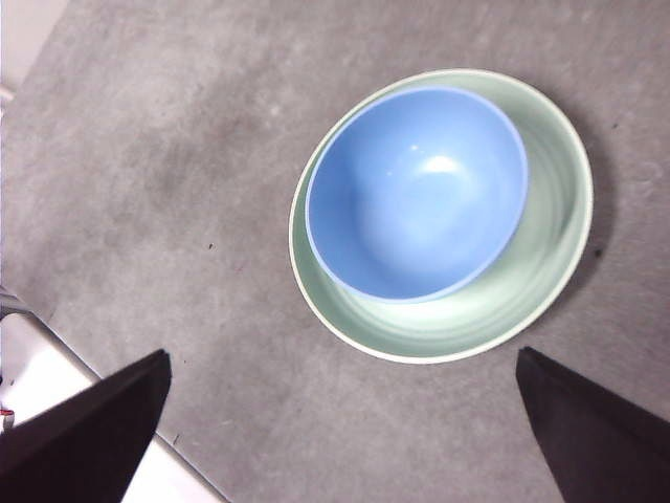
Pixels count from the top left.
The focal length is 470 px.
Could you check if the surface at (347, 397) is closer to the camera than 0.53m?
yes
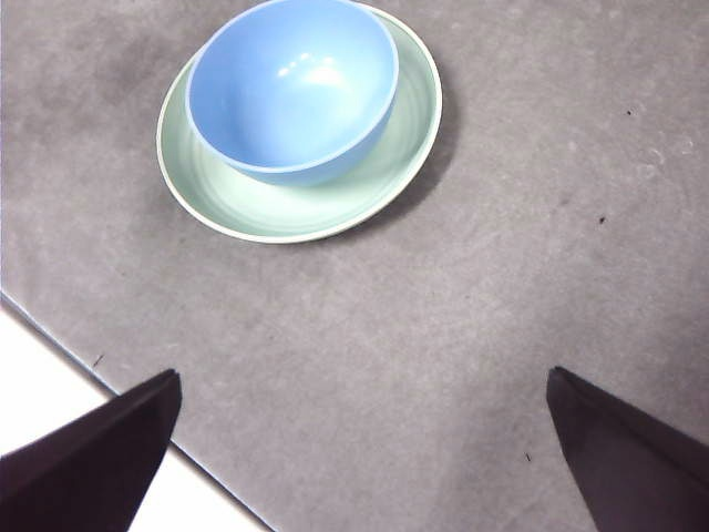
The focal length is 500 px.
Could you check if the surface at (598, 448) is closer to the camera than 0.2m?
yes
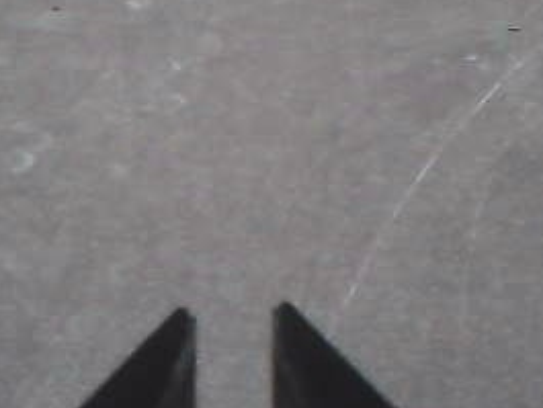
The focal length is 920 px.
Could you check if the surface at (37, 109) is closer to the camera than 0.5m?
yes
